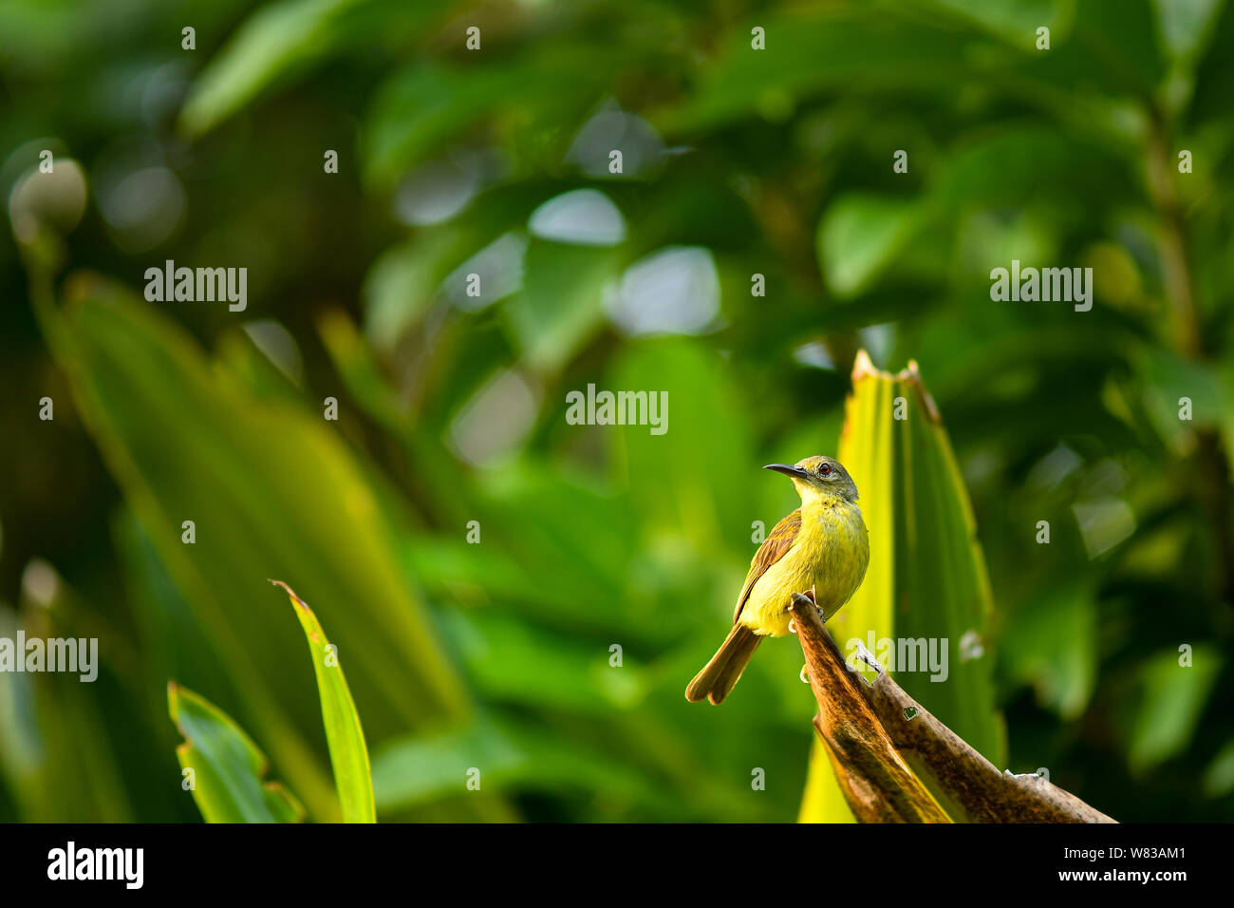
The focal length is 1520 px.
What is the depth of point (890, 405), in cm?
58.0
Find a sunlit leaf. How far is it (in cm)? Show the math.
Position in the image: (337, 719)
Opposite edges: (285, 583), (366, 821)
Apparent size = sqrt((366 - 285)^2 + (821 - 583)^2) = 251 px
True size ≈ 10.2 cm
Depth = focal length * true size / apparent size = 1520 * 10.2 / 251 = 61.8 cm
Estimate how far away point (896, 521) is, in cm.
60.4
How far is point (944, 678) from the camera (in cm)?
67.7
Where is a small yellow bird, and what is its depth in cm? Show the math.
Position in the image: (794, 568)
Opposite edges: (711, 699), (851, 480)
Apparent size = sqrt((851 - 711)^2 + (699 - 480)^2) = 260 px
True size ≈ 9.6 cm
Depth = focal length * true size / apparent size = 1520 * 9.6 / 260 = 56.1 cm
